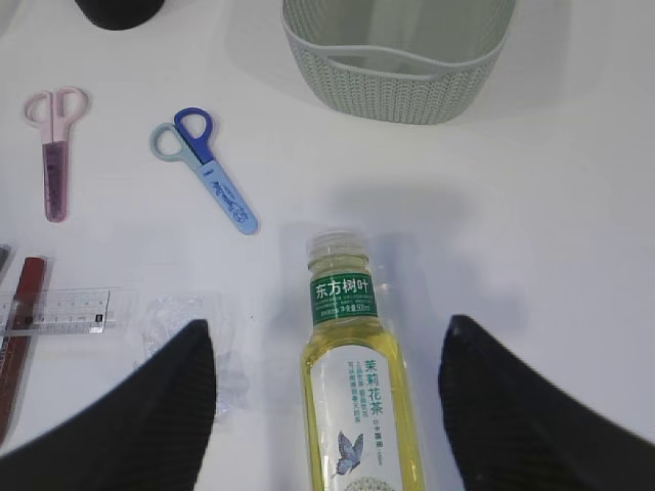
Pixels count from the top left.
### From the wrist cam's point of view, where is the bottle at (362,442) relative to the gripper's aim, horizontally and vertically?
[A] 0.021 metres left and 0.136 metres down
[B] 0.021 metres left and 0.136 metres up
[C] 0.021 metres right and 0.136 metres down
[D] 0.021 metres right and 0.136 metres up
C

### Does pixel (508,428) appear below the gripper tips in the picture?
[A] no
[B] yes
B

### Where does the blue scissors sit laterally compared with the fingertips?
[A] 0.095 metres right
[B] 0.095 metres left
B

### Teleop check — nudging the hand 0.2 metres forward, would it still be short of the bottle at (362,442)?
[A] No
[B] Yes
A

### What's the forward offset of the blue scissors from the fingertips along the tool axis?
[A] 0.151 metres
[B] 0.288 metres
B

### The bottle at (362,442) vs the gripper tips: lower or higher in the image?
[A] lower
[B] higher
A

